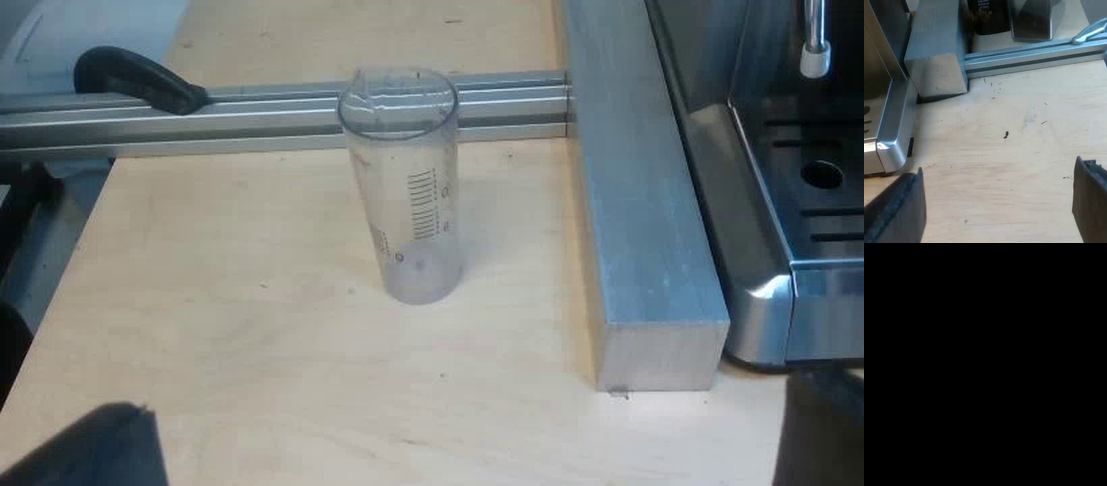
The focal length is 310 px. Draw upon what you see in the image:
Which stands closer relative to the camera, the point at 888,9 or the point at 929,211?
the point at 929,211

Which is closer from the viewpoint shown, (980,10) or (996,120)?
(996,120)

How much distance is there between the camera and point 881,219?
77 millimetres

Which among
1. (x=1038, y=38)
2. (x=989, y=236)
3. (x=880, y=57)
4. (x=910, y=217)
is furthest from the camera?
(x=1038, y=38)

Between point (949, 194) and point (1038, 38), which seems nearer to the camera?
point (949, 194)

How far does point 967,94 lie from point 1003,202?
20.9 cm

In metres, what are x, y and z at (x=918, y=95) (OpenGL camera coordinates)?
(-0.108, 0.041, -0.505)

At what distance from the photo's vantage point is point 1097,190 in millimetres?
95

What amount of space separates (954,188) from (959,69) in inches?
7.25

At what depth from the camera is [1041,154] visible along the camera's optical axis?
0.399m

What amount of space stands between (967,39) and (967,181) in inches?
11.18

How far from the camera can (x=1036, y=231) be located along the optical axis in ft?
1.088

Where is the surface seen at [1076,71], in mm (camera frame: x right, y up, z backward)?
(146, 80, -495)

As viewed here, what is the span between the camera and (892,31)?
18.01 inches

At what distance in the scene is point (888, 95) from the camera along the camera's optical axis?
452mm

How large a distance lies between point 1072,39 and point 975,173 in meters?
0.272

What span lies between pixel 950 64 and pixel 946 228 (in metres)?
0.236

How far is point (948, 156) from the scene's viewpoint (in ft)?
1.401

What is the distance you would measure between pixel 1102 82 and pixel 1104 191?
0.411m

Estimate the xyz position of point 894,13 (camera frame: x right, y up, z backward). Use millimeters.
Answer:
(-139, 164, -483)

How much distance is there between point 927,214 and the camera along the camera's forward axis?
1.220ft

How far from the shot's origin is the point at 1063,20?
595mm

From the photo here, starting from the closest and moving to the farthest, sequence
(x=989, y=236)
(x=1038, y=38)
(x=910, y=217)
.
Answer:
(x=910, y=217) < (x=989, y=236) < (x=1038, y=38)
